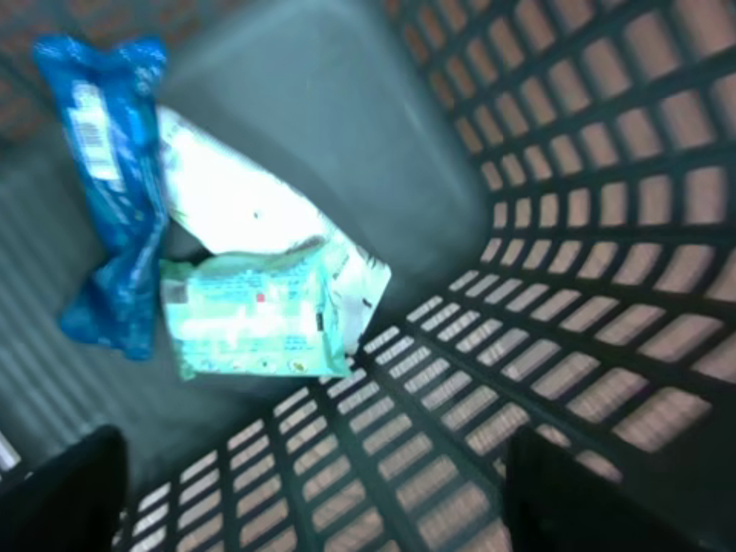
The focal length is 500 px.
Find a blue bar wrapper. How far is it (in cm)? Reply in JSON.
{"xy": [100, 82], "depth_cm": 24.8}
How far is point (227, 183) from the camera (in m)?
0.30
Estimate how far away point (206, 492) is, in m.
0.29
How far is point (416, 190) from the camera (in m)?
0.36
